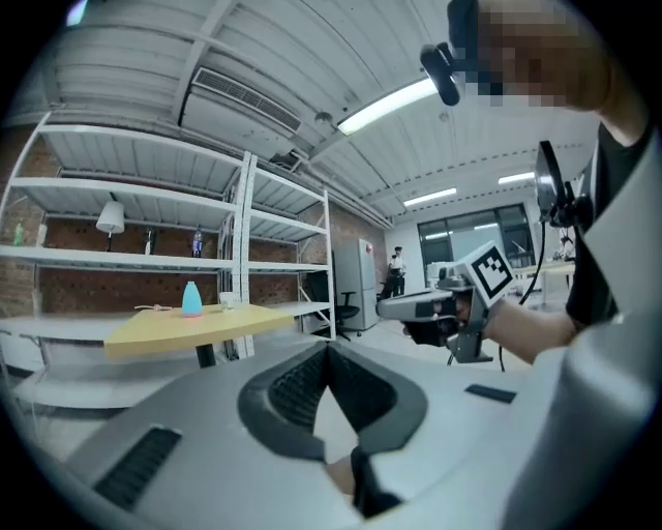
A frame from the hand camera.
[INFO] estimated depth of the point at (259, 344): 1.5 meters
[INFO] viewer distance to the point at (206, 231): 1.3 meters
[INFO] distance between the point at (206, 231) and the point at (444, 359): 2.7 meters
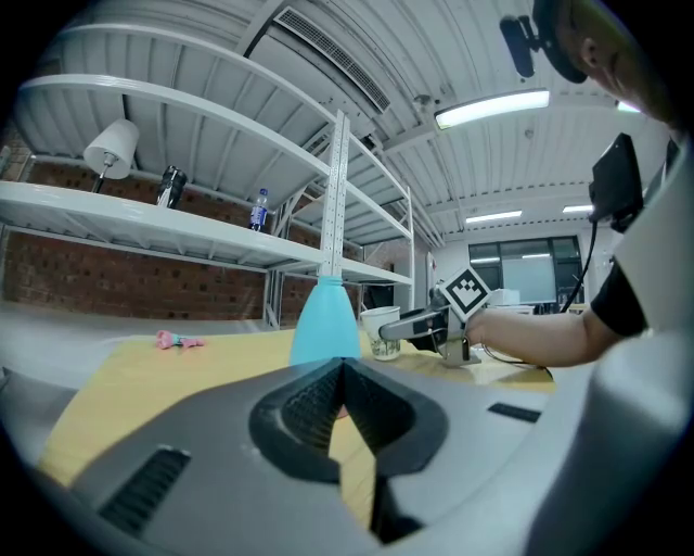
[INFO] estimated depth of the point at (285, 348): 0.3 meters
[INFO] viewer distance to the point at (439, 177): 2.3 meters
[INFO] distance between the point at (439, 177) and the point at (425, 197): 0.6 meters
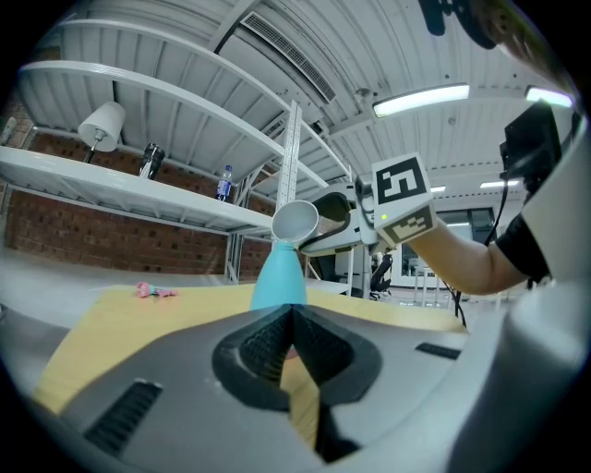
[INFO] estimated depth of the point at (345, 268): 2.2 meters
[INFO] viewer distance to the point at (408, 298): 2.4 meters
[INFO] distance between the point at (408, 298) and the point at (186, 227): 3.8 meters
